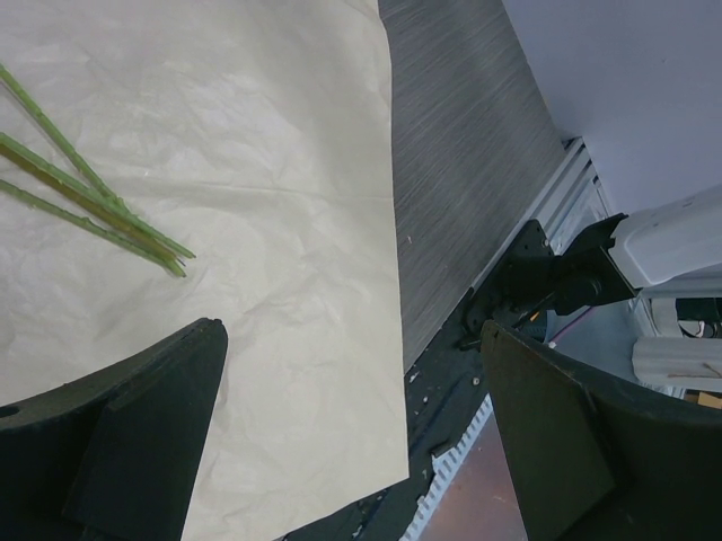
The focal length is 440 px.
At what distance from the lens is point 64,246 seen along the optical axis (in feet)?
0.871

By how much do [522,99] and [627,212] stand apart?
11.49 inches

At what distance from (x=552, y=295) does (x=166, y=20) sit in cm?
42.4

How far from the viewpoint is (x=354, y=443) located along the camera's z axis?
383 mm

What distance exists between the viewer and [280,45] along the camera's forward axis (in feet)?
1.195

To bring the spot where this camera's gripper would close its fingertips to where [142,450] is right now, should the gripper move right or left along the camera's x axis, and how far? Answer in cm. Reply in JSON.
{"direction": "left", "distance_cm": 4.3}

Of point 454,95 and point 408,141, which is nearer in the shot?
point 408,141

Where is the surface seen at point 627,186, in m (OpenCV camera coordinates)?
(0.427, -0.139, 0.706)

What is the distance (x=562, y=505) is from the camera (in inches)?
3.62

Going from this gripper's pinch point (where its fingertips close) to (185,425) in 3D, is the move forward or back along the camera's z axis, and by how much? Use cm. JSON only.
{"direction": "back", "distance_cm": 3.4}

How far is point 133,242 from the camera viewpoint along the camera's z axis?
0.288 metres

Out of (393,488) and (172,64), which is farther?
(393,488)

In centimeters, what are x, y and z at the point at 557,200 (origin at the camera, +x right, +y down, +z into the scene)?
(28.2, -10.5, 63.6)

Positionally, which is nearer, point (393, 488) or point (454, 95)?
point (393, 488)

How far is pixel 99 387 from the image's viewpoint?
3.39 inches

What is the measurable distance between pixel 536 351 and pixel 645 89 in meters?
0.661

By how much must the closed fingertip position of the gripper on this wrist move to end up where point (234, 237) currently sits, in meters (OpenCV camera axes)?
(-0.093, -0.045, 0.183)

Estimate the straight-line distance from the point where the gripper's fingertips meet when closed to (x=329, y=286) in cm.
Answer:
23.3

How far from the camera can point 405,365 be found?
0.432 meters

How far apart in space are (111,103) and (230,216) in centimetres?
10.6

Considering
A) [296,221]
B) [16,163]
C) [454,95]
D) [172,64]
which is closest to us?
[16,163]

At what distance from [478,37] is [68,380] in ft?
1.830

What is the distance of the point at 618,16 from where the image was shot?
1.836 feet

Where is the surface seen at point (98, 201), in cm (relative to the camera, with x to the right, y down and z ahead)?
(-16.3, -4.4, 27.2)

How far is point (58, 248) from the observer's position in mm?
263

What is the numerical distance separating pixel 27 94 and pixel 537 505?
32.8cm

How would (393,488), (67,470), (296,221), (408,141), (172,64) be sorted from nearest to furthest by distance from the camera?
(67,470), (172,64), (296,221), (393,488), (408,141)
